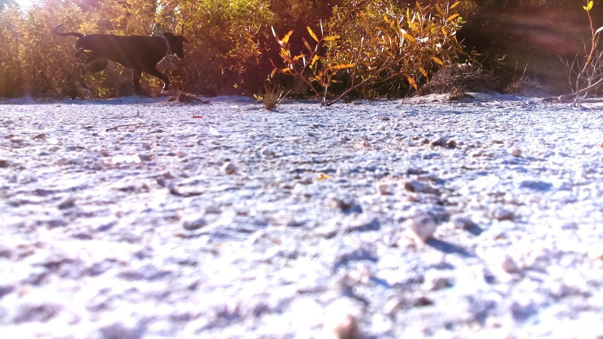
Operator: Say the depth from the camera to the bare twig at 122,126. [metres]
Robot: ~2.08 m
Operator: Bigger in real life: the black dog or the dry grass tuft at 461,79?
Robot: the black dog
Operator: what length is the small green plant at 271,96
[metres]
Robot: ~0.20 m
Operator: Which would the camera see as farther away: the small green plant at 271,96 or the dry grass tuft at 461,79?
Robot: the dry grass tuft
